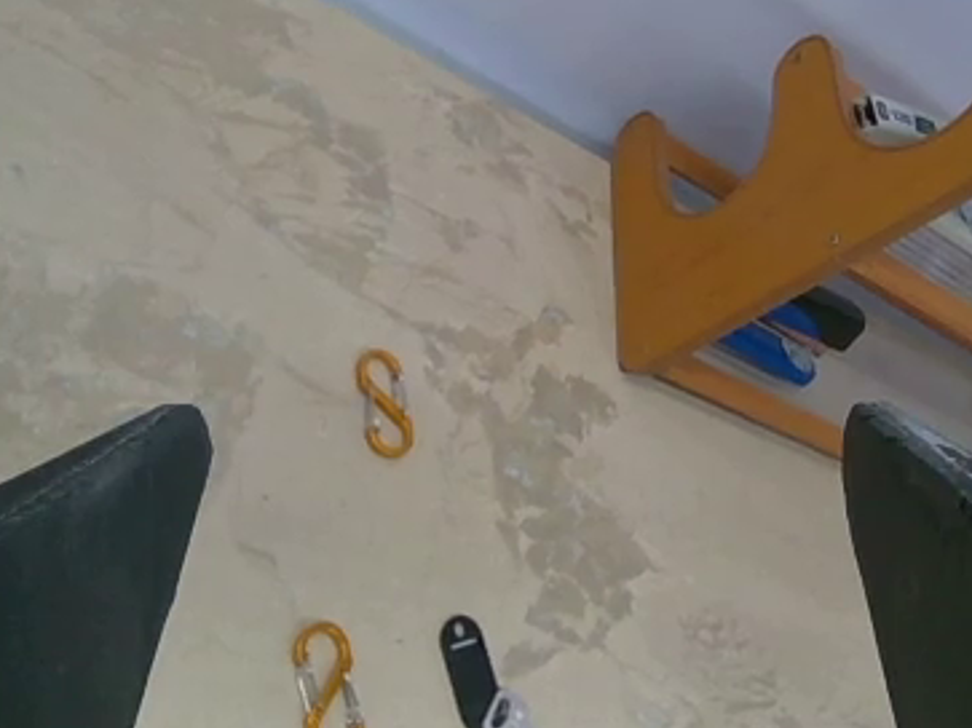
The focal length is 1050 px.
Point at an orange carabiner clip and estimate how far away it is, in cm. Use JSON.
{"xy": [378, 402], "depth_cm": 47.3}
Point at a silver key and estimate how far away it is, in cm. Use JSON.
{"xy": [507, 726], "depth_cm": 43.6}
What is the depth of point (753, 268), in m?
0.542
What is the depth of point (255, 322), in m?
0.452
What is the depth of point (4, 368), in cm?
37.2
